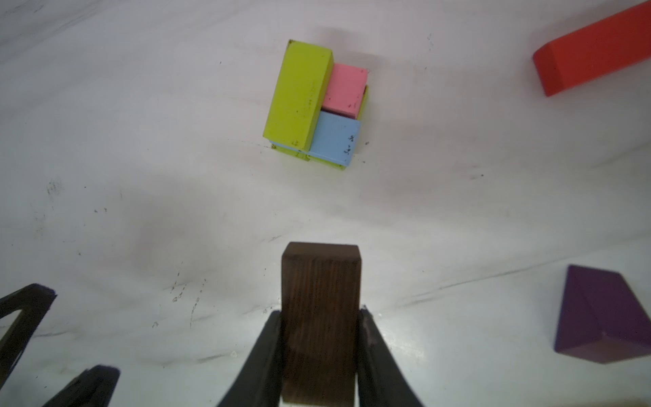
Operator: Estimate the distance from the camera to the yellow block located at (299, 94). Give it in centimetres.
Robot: 14.5
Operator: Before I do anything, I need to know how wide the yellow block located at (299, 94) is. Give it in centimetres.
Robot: 3.2
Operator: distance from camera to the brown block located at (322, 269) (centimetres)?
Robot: 8.4
